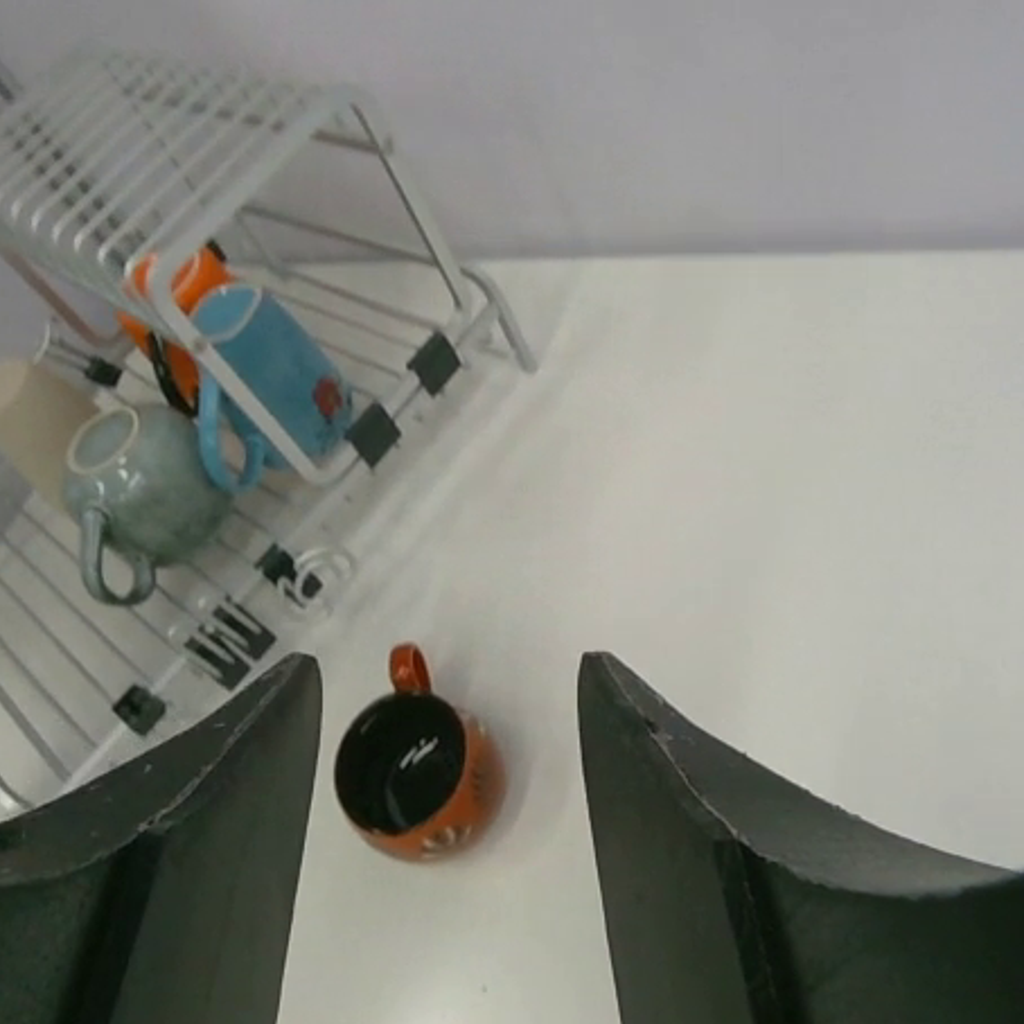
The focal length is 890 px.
With sorted(objs, key=lambda o: o.x), would the beige tumbler appear before or after a detection at the image's centre column? Before.
Setting something down next to the orange mug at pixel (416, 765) but not between the orange mug and the beige tumbler, which side of the orange mug should it go, left or right? Right.
